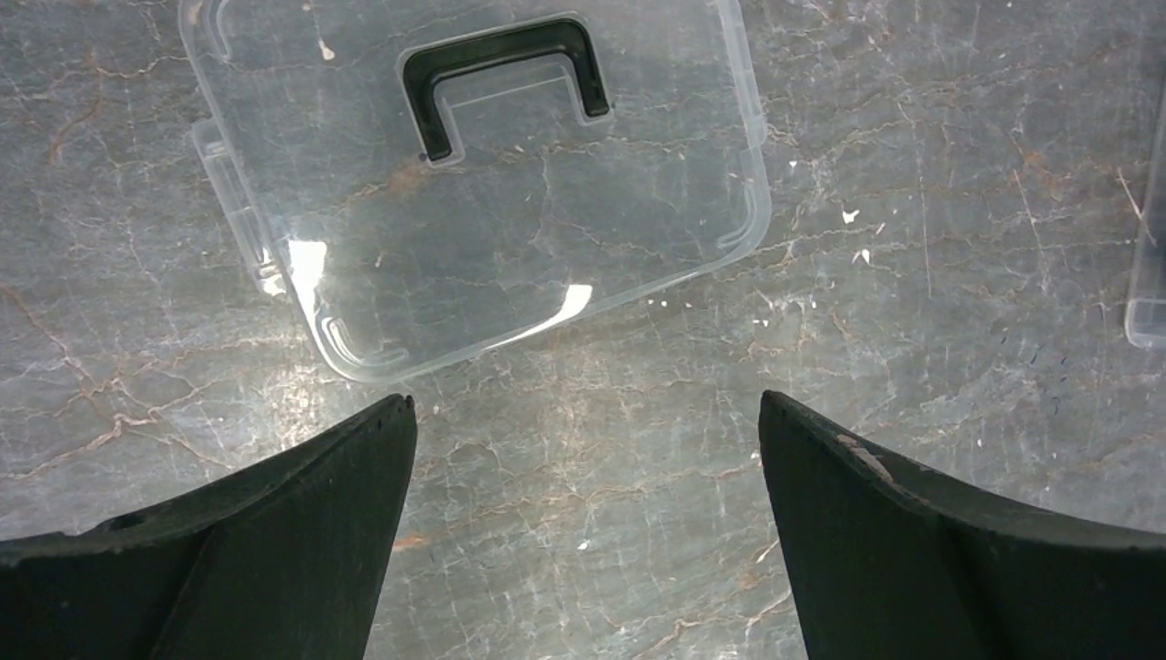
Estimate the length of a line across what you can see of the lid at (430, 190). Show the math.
Actual size ≈ 25.1 cm
Edge pixels: (216, 190), (767, 190)
Size in pixels = 767 - 216 = 551 px
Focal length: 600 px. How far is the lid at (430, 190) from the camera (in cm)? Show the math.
Depth = focal length * actual size / size in pixels = 600 * 25.1 / 551 = 27.3 cm
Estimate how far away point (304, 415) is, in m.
0.259
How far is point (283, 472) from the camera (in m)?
0.094
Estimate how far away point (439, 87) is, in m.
0.236
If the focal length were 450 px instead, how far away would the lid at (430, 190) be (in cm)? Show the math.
Depth = focal length * actual size / size in pixels = 450 * 25.1 / 551 = 20.5 cm
